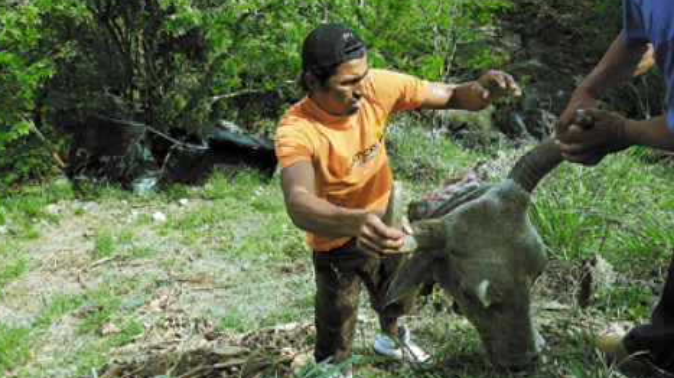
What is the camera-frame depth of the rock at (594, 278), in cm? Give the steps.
Edge pixels: (593, 254), (593, 303)
Physical span parallel to the image plane ~ 32.7 cm
Span in the image = 303 - 254 = 49 px
Focal length ~ 520 px
Depth = focal length * physical span / span in the image = 520 * 32.7 / 49 = 347.0 cm
